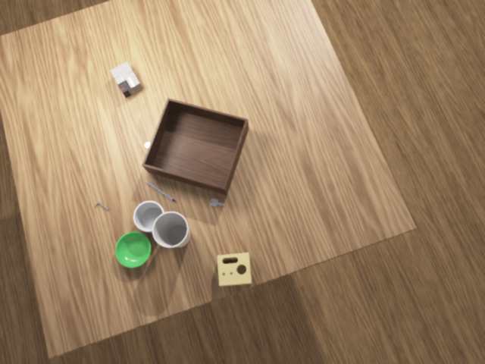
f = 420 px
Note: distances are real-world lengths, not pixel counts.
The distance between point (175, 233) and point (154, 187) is 140mm.
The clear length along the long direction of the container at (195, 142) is 222mm.
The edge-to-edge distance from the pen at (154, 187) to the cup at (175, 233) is 59mm.
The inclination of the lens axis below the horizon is 74 degrees.
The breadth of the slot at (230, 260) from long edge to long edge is 15mm.
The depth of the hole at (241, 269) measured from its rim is 36mm.
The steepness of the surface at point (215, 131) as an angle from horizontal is 0 degrees.
